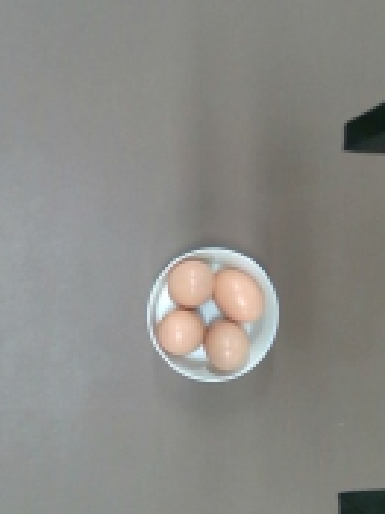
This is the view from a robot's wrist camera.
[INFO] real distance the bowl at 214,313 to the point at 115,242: 116 mm
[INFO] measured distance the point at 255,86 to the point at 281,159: 76 mm
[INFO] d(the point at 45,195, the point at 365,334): 345 mm
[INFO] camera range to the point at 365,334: 588 mm
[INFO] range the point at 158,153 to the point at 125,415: 255 mm
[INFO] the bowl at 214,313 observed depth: 542 mm
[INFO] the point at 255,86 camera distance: 579 mm
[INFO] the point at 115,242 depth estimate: 548 mm
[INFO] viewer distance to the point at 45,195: 538 mm
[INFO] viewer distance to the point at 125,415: 542 mm
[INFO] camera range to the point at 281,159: 580 mm
